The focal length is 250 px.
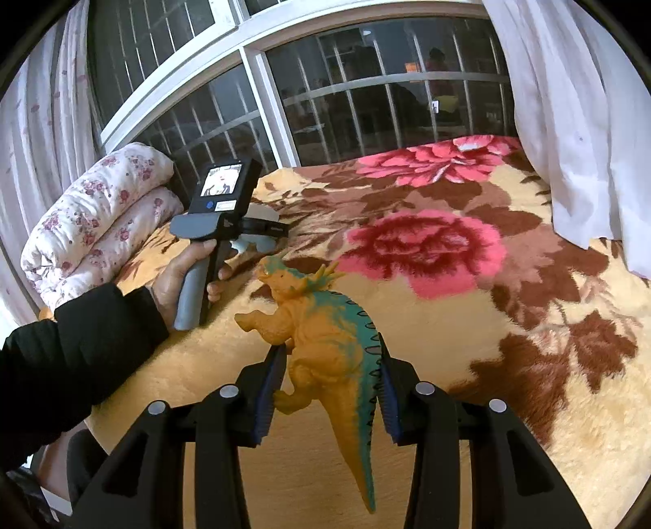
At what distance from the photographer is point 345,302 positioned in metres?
0.106

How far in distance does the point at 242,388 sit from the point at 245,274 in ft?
0.902

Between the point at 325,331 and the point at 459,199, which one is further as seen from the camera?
the point at 459,199

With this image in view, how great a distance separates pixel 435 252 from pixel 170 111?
1043 mm

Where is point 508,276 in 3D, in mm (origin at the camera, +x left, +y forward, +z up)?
(-187, 210, 7)

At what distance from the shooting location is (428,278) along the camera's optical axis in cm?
24.1

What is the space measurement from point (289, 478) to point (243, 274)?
0.277 m

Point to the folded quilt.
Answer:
(94, 220)

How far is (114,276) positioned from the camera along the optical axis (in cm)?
51.1

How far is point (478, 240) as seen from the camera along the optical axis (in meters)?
0.258

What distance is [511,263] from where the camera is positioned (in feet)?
0.722

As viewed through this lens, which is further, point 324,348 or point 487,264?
point 487,264

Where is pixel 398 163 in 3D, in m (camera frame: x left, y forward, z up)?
(-0.156, 0.496, 0.264)

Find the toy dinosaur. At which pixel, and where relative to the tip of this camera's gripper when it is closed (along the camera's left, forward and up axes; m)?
(326,346), offset (0.002, -0.038, 0.013)

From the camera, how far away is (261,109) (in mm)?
499

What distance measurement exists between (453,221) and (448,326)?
0.171 metres

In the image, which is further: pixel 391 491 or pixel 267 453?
pixel 267 453

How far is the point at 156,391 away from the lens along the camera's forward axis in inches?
7.28

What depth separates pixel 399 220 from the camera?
32.9cm
